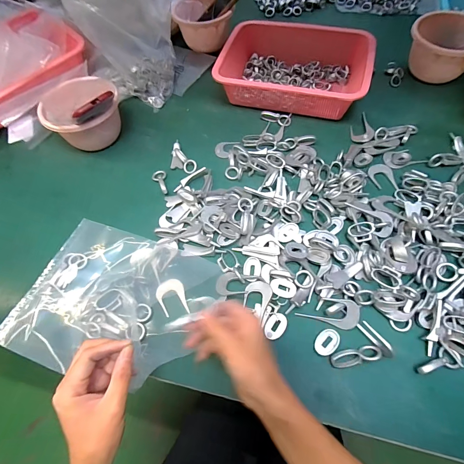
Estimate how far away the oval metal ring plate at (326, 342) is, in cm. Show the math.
Endpoints: (326, 328), (326, 356)
Actual size ~ 3.7 cm
Size in pixels = 356 - 328 = 28 px
Focal length ~ 300 px
Depth = focal length * actual size / size in pixels = 300 * 3.7 / 28 = 39.6 cm
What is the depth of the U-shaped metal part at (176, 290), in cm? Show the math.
Endpoints: (160, 283), (169, 317)
Actual size ~ 5.2 cm
Size in pixels = sqrt((169 - 160)**2 + (317 - 283)**2) = 35 px
Depth = focal length * actual size / size in pixels = 300 * 5.2 / 35 = 44.6 cm
